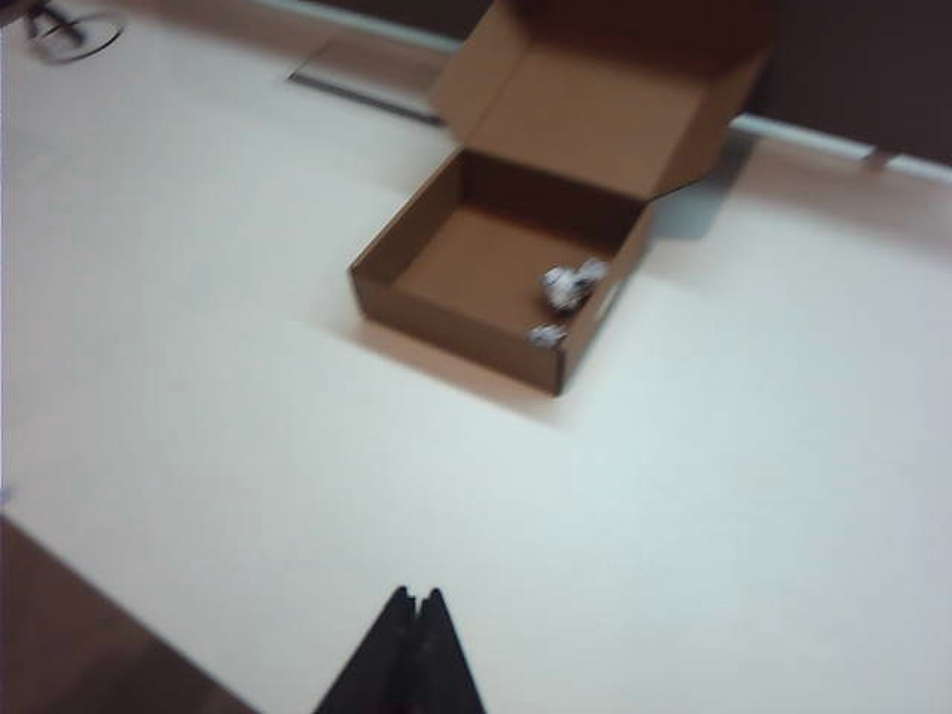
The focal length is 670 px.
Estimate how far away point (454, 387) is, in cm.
56.9
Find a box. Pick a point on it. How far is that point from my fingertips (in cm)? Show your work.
Where the fingertips would meet: pixel (421, 618), depth: about 9.6 cm
Box: pixel (589, 107), depth: about 66.0 cm
Forward = object depth - fingertip depth = 66.0 - 9.6 = 56.4 cm
Right of the fingertips: about 11.1 cm
Down from the fingertips: about -27.8 cm
Distance = sqrt(forward^2 + right^2 + down^2) = sqrt(56.4^2 + 11.1^2 + (-27.8)^2) = 63.9 cm
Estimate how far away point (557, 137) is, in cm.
65.2
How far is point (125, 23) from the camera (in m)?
1.019
